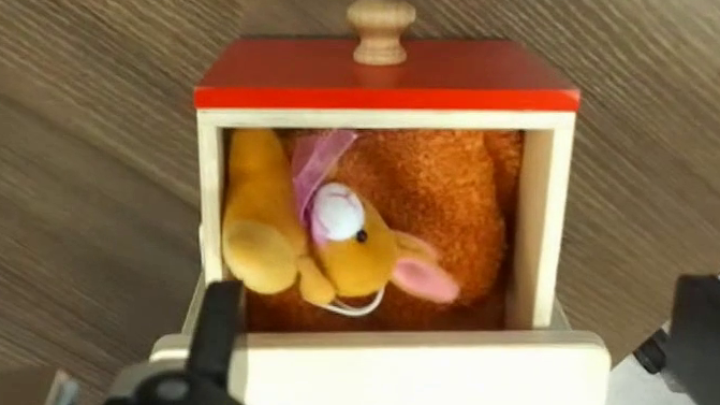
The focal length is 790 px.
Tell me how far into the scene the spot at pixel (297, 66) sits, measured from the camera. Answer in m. approx. 0.268 metres
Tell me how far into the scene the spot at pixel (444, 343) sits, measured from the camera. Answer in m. approx. 0.252 metres
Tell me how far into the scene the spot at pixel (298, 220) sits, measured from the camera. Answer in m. approx. 0.252 metres
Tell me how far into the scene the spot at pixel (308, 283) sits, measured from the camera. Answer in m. approx. 0.259 metres
